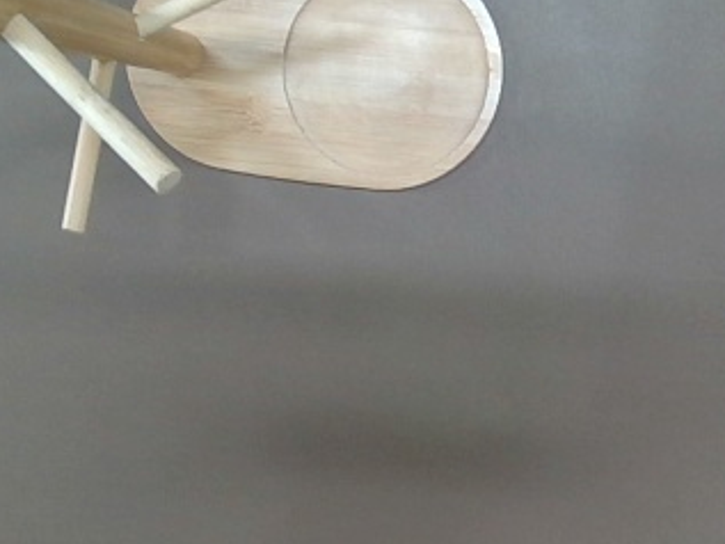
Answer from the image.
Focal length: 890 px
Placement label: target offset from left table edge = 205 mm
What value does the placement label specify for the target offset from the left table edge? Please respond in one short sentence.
The specified target offset is 205 mm.
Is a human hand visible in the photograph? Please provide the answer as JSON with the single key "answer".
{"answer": "no"}
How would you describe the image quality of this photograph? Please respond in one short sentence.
The image is somewhat soft and lacks fine detail.
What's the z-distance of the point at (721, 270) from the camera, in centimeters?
53.3 centimetres
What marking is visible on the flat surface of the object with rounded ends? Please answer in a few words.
A circular outline
